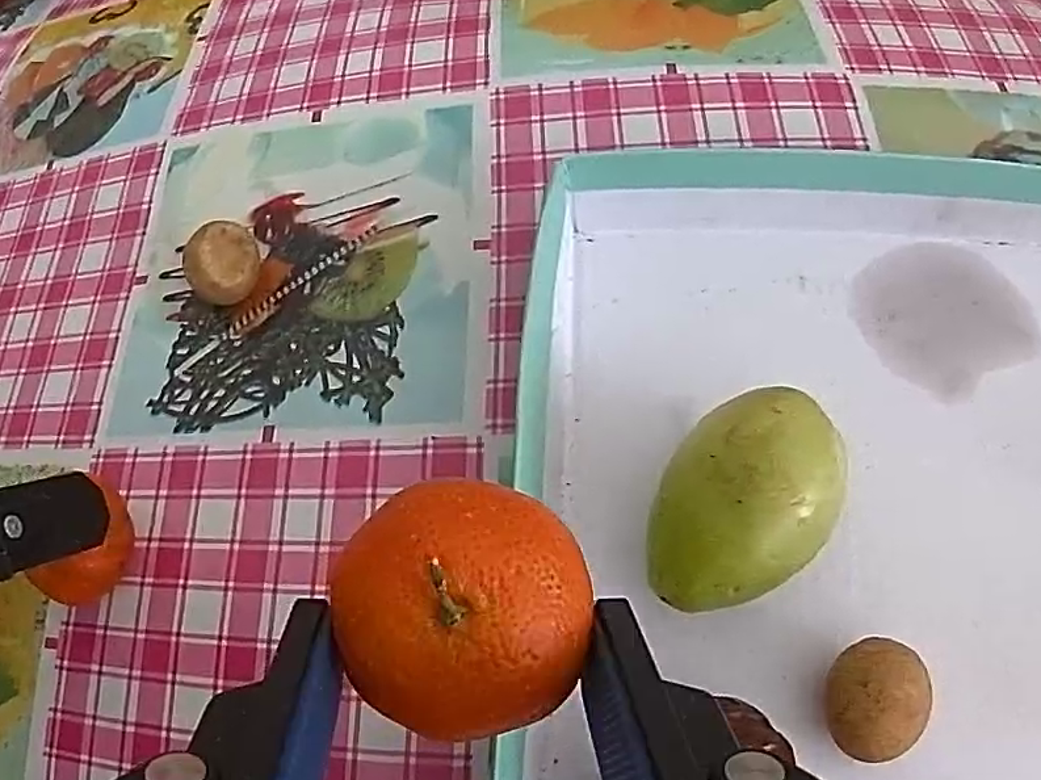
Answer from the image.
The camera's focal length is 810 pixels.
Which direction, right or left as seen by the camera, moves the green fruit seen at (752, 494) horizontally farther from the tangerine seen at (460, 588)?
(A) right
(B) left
(A) right

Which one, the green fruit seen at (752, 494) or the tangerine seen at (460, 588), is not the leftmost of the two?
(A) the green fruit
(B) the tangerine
(A) the green fruit

